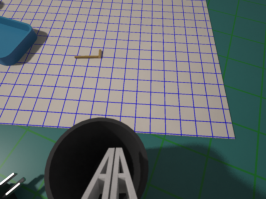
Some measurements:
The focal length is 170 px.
The cup: offset from the fingertips, in the hand frame? Measure in centimetres.
=> 3.2 cm to the left, 3.9 cm down and 4.3 cm forward in the gripper frame.
